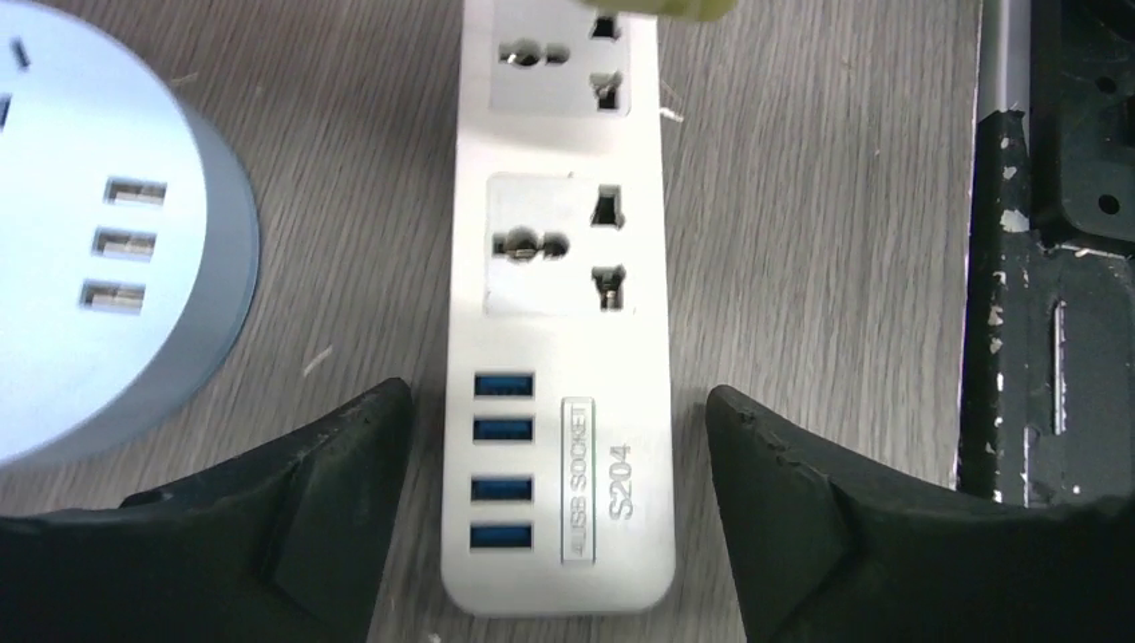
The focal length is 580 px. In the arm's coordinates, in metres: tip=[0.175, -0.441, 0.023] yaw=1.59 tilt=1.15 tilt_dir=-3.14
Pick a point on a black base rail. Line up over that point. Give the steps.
Black base rail: at (1045, 268)
Where the gripper would land: (557, 394)
Offset right in the picture ≈ 0.146 m
Offset up in the picture ≈ 0.039 m
Picture right, in the arm's axes = (cos(yaw), sin(yaw)) = (cos(1.59), sin(1.59)) = (-0.019, 1.000)
Picture up, in the arm's axes = (-sin(yaw), cos(yaw)) = (-1.000, -0.019)
Move = offset right × picture right + offset up × picture up = 0.146 × (-0.019, 1.000) + 0.039 × (-1.000, -0.019) = (-0.042, 0.145) m
Target = tip + move = (0.175, -0.441) + (-0.042, 0.145) = (0.133, -0.296) m
Length of the move = √((-0.042)² + 0.145²) = 0.151 m
Lined up to begin with (within 0.02 m)? 0.151 ≥ 0.02, so no
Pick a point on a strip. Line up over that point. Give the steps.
Strip: at (562, 268)
Where the gripper would land: (557, 394)
Offset right in the picture ≈ 0.000 m
Offset up in the picture ≈ 0.025 m
Picture right, in the arm's axes = (cos(yaw), sin(yaw)) = (cos(1.59), sin(1.59)) = (-0.019, 1.000)
Picture up, in the arm's axes = (-sin(yaw), cos(yaw)) = (-1.000, -0.019)
Move = offset right × picture right + offset up × picture up = 0.000 × (-0.019, 1.000) + 0.025 × (-1.000, -0.019) = (-0.025, 0.000) m
Target = tip + move = (0.175, -0.441) + (-0.025, 0.000) = (0.150, -0.441) m
Length of the move = √((-0.025)² + 0.000²) = 0.025 m
Lined up to begin with (within 0.02 m)? 0.025 ≥ 0.02, so no
